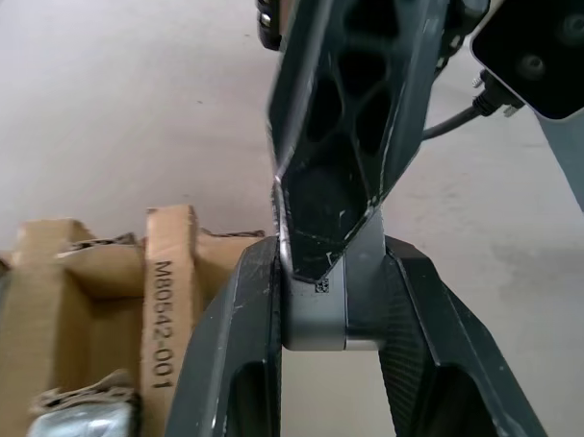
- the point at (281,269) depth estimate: 8.1 centimetres.
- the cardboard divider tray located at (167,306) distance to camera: 12.8 centimetres.
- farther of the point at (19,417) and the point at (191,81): The point at (191,81).
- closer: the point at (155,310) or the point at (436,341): The point at (436,341).
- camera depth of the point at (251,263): 8.0 centimetres.
